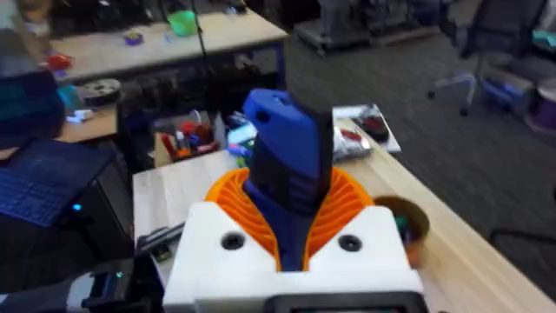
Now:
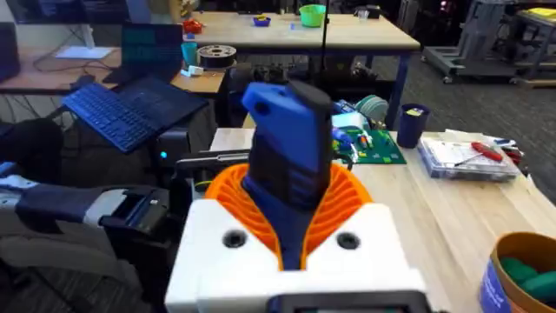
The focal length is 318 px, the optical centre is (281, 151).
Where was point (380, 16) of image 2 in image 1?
[247, 9]
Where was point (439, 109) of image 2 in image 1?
[321, 84]
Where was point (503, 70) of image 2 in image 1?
[361, 34]
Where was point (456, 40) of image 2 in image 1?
[317, 13]
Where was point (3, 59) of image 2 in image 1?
out of view
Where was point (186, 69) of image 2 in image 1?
[72, 114]
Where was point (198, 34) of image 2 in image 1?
[69, 69]
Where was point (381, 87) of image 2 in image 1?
[267, 80]
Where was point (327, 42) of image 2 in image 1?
[207, 50]
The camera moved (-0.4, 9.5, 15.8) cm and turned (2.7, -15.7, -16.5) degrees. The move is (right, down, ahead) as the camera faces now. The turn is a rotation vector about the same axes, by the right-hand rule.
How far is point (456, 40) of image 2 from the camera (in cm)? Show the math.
In image 1: (317, 13)
Lens distortion: small
Without the rotation = (317, 13) rotated by (-2.7, 15.7, 16.5) degrees = (447, 49)
Disparity in x = 447 − 456 = -9 px, too small to triangulate
Estimated depth ≈ 459.3 cm
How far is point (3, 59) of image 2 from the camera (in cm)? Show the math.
In image 1: out of view, so can't triangulate
Estimated depth ≈ 143.2 cm
